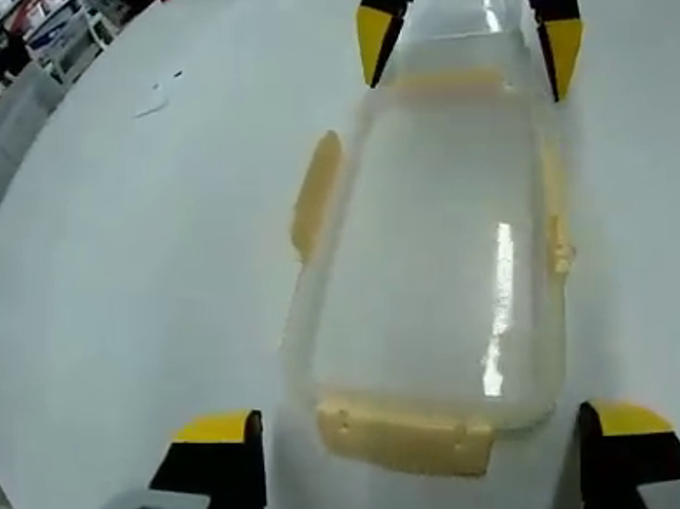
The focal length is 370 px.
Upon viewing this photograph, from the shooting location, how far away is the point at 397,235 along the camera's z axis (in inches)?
6.45

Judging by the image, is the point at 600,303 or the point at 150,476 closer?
the point at 600,303

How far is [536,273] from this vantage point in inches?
5.25

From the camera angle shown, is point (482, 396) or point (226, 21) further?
point (226, 21)

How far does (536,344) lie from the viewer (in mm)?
122

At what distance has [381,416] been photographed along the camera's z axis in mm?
117

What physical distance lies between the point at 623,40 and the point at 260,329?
0.304m

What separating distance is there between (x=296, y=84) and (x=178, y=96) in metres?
0.155

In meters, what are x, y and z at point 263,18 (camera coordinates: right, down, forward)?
(-0.102, -0.264, 0.354)

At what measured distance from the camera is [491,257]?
14.4cm

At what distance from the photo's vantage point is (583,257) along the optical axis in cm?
12.8

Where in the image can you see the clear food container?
(433, 259)

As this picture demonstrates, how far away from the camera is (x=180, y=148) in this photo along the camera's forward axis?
26.8 cm

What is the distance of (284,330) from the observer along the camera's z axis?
0.162m

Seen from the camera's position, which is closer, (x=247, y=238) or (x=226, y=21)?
(x=247, y=238)

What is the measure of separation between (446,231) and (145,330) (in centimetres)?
17.8

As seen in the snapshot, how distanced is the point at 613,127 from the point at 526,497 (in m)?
0.185

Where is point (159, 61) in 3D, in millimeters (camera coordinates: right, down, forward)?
(-267, -255, 417)

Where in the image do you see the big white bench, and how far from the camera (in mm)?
[117, 259], 236 mm
